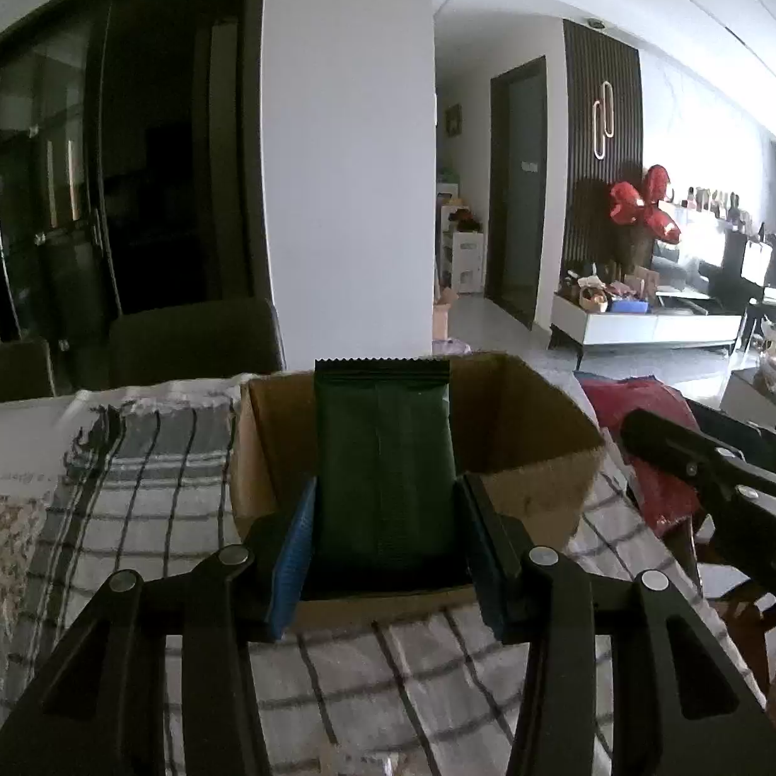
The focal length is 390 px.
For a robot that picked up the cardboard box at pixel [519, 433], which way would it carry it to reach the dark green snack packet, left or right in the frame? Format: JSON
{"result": "left"}

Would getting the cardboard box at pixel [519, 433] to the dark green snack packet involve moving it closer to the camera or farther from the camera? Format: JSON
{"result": "closer"}

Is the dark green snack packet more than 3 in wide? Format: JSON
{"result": false}

